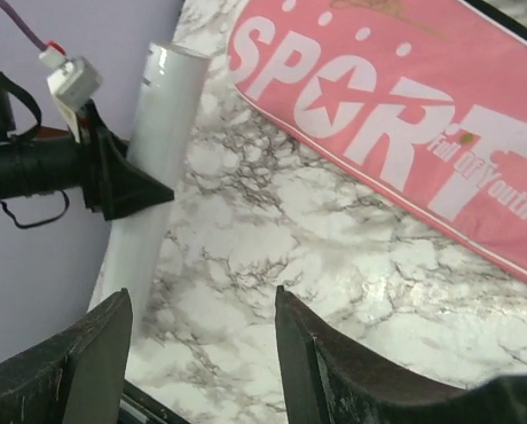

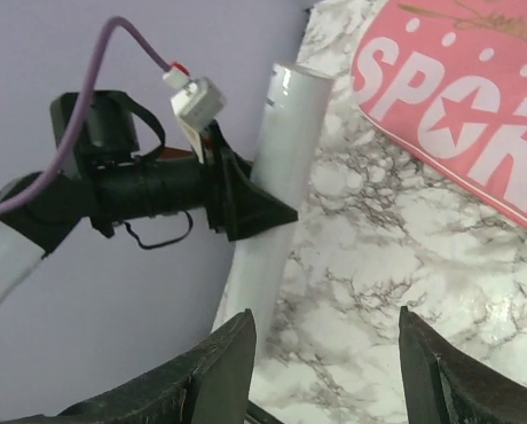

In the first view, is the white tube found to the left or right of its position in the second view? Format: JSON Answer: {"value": "left"}
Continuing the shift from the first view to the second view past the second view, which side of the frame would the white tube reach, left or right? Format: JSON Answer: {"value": "right"}
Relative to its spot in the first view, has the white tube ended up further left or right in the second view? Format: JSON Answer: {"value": "right"}
